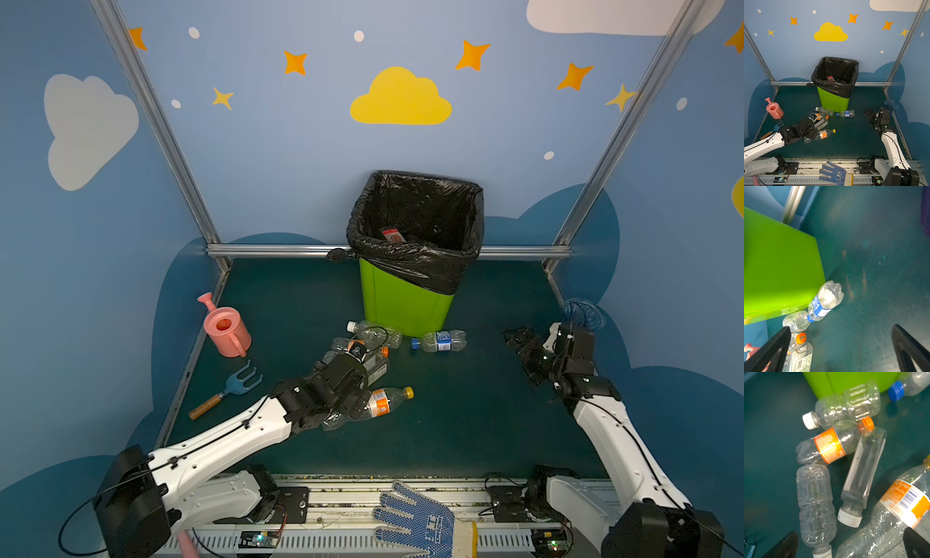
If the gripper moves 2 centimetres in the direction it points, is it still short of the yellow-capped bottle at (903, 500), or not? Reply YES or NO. YES.
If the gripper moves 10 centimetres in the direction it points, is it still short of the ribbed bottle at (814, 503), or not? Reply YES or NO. NO.
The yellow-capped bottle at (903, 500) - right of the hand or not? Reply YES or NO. YES.
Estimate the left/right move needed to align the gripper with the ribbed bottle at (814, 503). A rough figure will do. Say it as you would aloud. Left: five centimetres.
